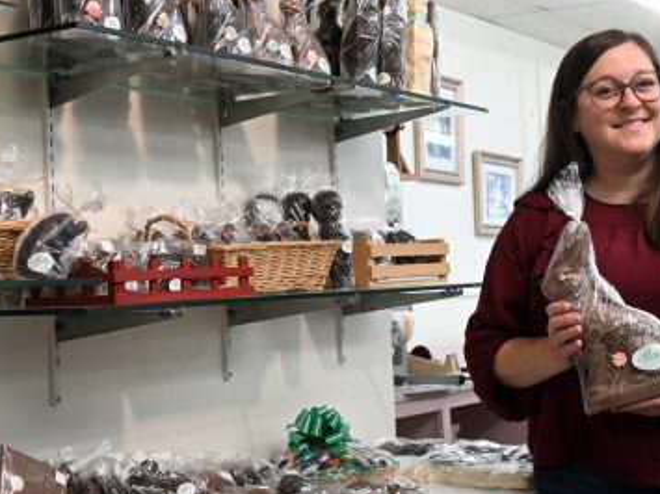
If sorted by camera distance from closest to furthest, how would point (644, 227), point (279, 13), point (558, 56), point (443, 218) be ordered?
point (644, 227) → point (279, 13) → point (443, 218) → point (558, 56)

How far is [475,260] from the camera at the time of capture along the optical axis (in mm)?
5545

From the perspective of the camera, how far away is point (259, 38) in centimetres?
214

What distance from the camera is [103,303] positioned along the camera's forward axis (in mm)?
1800

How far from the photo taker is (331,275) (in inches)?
92.8

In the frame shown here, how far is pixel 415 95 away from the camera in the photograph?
2.49m

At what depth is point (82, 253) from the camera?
6.03 feet

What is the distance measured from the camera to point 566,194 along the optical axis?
2019 millimetres

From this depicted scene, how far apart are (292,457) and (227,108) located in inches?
30.6

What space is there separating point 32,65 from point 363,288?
84 cm

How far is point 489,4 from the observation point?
210 inches

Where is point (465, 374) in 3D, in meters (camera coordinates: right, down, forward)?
(0.56, 0.52, 4.43)

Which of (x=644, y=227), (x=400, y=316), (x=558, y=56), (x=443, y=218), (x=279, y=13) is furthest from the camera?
(x=558, y=56)

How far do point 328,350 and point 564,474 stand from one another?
2.64 ft

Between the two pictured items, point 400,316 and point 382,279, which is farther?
point 400,316

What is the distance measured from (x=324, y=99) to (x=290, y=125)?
0.51ft

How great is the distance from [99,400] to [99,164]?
46cm

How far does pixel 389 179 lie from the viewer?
12.0 ft

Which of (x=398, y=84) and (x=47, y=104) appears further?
(x=398, y=84)

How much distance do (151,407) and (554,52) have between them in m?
4.75

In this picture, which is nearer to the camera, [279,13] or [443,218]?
[279,13]

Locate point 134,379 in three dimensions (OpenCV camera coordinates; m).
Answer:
(-0.39, 0.27, 2.17)

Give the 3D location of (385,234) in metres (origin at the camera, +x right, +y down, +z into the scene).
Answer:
(0.13, -0.03, 2.54)
